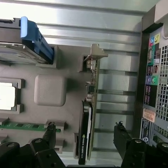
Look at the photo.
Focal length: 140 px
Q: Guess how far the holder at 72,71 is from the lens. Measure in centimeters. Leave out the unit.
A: 26.6
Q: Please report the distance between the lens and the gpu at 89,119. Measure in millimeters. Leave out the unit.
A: 193
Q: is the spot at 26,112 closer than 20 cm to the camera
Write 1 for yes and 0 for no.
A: 0
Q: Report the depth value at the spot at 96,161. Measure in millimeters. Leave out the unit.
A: 281
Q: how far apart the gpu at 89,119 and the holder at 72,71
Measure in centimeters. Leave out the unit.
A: 10.8
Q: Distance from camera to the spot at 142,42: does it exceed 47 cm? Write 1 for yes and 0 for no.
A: 0
